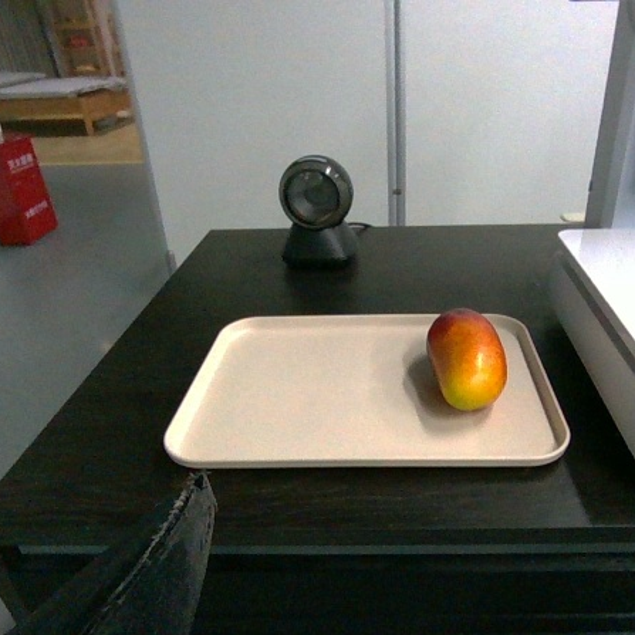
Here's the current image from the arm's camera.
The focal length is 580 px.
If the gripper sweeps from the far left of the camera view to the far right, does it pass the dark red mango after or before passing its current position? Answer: After
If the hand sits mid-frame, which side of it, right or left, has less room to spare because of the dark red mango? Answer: Right
